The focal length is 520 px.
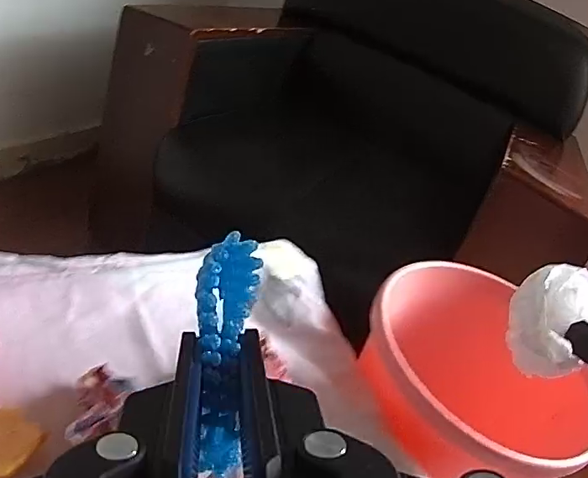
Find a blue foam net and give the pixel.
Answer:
[226,320]

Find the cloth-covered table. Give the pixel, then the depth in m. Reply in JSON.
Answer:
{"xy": [24, 303], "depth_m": 0.299}

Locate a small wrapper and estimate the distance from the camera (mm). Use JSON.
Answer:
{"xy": [96, 396], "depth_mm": 233}

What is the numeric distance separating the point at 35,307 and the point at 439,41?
112.3 cm

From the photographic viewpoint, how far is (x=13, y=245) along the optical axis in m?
1.013

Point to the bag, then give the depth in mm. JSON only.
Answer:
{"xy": [553, 320], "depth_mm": 248}

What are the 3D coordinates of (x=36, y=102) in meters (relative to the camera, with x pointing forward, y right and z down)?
(1.214, -0.674, -0.363)

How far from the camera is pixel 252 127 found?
1.033m

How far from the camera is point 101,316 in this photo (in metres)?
0.321

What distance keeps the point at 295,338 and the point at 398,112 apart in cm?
90.4

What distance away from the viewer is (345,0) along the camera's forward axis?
1210 millimetres

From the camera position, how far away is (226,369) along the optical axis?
0.379 feet

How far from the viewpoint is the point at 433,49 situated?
115.8cm

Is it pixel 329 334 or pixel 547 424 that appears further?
pixel 547 424

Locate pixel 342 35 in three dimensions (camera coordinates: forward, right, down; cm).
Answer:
(122.6, 13.1, -50.4)

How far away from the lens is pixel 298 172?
923mm

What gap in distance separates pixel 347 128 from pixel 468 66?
334mm

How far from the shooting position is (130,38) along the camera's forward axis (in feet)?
2.904

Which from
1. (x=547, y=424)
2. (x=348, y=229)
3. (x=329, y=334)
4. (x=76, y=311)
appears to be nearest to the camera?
(x=76, y=311)

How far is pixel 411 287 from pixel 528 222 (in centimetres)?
34.4

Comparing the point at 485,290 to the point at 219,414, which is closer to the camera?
the point at 219,414

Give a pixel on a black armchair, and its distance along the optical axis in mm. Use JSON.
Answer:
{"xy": [360, 118], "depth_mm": 1191}

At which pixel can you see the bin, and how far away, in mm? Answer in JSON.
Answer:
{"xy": [486, 387], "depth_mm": 469}
